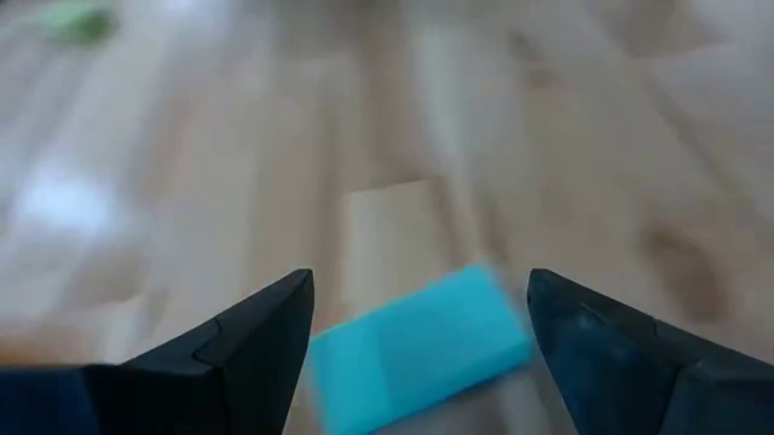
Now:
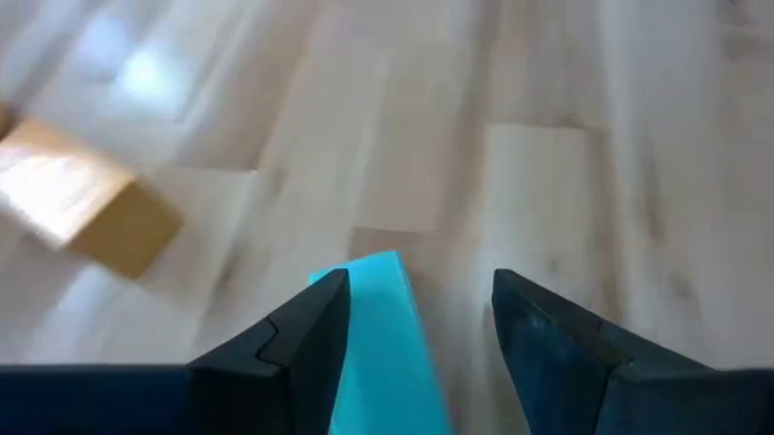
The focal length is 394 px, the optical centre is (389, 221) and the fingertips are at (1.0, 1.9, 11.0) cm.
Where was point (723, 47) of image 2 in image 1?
[523, 83]
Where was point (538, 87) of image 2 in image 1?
[383, 151]
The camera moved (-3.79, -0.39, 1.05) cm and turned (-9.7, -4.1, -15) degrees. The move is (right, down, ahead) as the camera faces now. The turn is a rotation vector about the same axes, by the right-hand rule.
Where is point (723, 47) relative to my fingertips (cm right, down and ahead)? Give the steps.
Same point in image 1: (523, 83)
Lens distortion: small
Without the rotation = (523, 83) rotated by (9.7, 4.1, 15) degrees = (610, 46)
Parallax in x = 610 - 723 = -113 px
Pixels from centre = 610 - 389 = 221 px
Depth = (focal length × move right - pixels from centre × move ahead) / parallax = (394 × (-3.79) - 221 × 1.05) / (-113) = (-1493.26 - 232.05) / (-113) = -1725.31 / (-113) = 15.3 cm
Right of the camera ≈ 13.2 cm
Down from the camera ≈ -6.8 cm
From the fingertips = (right, down, depth) - fingertips = (13.2, -6.8, 15.3) - (1.0, 1.9, 11.0) = (12.2, -8.7, 4.3) cm
Between the fingers? no
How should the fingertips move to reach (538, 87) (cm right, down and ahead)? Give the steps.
Same point in image 1: (383, 151)
Lens distortion: small
Without the rotation = (383, 151) rotated by (9.7, 4.1, 15) degrees = (440, 84)
Parallax in x = 440 - 538 = -98 px
Pixels from centre = 440 - 389 = 51 px
Depth = (focal length × move right - pixels from centre × move ahead) / parallax = (394 × (-3.79) - 51 × 1.05) / (-98) = (-1493.26 - 53.55) / (-98) = -1546.81 / (-98) = 15.8 cm
Right of the camera = (x - centre x) × depth / focal length = (538 - 389) × 15.8 / 394 = 6.0 cm
Down from the camera = (y - centre y) × depth / focal length = (87 - 221) × 15.8 / 394 = -5.4 cm
From the fingertips = (right, down, depth) - fingertips = (6.0, -5.4, 15.8) - (1.0, 1.9, 11.0) = (5.0, -7.3, 4.8) cm
Between the fingers? no
